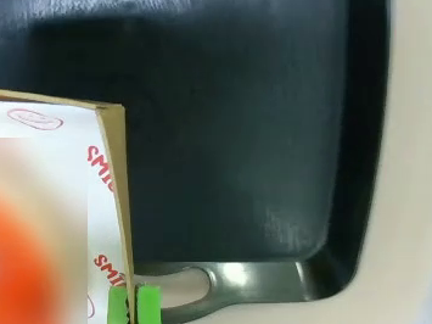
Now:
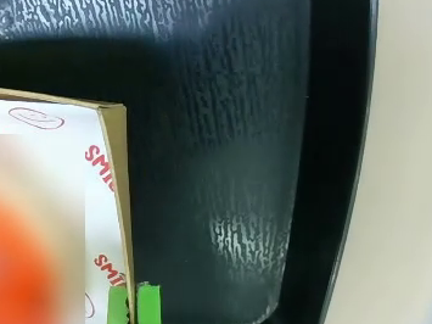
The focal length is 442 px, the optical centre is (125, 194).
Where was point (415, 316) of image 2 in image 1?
[431, 249]
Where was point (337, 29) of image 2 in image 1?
[366, 30]
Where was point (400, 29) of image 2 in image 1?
[407, 28]
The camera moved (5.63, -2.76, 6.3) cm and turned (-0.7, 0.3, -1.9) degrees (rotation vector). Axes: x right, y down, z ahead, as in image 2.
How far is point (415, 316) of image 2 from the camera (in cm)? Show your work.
Same point in image 1: (431, 249)
Lens distortion: too large to triangulate
Estimated depth ≈ 22.4 cm
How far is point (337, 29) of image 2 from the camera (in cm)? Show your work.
Same point in image 1: (366, 30)
Lens distortion: too large to triangulate
Estimated depth ≈ 14.5 cm
